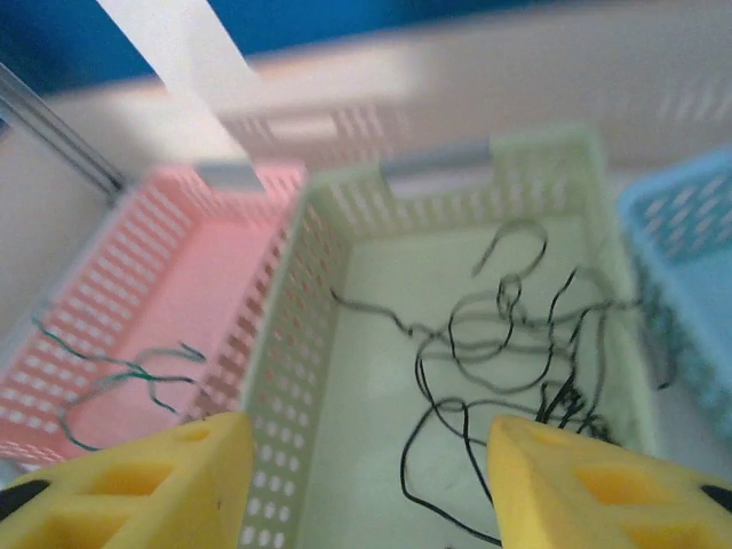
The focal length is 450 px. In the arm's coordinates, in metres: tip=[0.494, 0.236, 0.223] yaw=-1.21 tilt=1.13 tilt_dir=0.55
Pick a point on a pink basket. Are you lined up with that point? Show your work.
Pink basket: pixel (181, 268)
Spot straight below the gripper: (500, 536)
Gap right in the picture ~ -0.295 m
Gap up in the picture ~ 0.260 m
Picture right, in the arm's axes = (cos(yaw), sin(yaw)) = (cos(-1.21), sin(-1.21)) = (0.353, -0.936)
Picture up, in the arm's axes = (-sin(yaw), cos(yaw)) = (0.936, 0.353)
Move = gap right * picture right + gap up * picture up = -0.295 * (0.353, -0.936) + 0.260 * (0.936, 0.353) = (0.139, 0.368) m
Target = tip + move = (0.494, 0.236) + (0.139, 0.368) = (0.633, 0.604) m
Distance to move = sqrt(0.139**2 + 0.368**2) = 0.393 m
Lined up (within 0.02 m)? 0.393 >= 0.02, so no
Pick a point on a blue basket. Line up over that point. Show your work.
Blue basket: pixel (677, 212)
Spot straight below the gripper: (500, 536)
Gap right in the picture ~ 0.128 m
Gap up in the picture ~ 0.145 m
Picture right, in the arm's axes = (cos(yaw), sin(yaw)) = (cos(-1.21), sin(-1.21)) = (0.353, -0.936)
Picture up, in the arm's axes = (-sin(yaw), cos(yaw)) = (0.936, 0.353)
Move = gap right * picture right + gap up * picture up = 0.128 * (0.353, -0.936) + 0.145 * (0.936, 0.353) = (0.181, -0.069) m
Target = tip + move = (0.494, 0.236) + (0.181, -0.069) = (0.675, 0.167) m
Distance to move = sqrt(0.181**2 + (-0.069)**2) = 0.194 m
Already lined up (within 0.02 m)? 0.194 >= 0.02, so no
